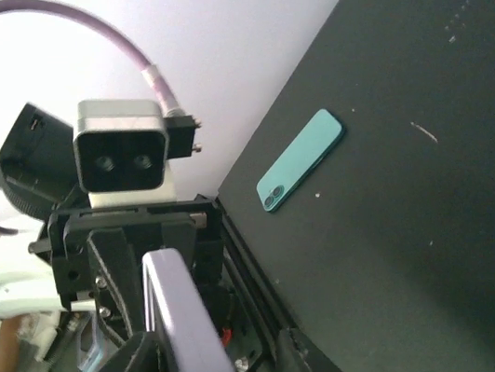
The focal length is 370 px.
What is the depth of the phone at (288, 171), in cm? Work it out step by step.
True size ≈ 14.6 cm
Opposite edges: (261, 203), (334, 118)
Apparent size = √((334 − 261)² + (203 − 118)²) = 112 px
Depth = focal length × true size ÷ apparent size = 370 × 14.6 ÷ 112 = 48.2 cm
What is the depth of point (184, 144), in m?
0.183
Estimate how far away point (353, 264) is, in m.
0.351
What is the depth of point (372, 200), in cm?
36.1
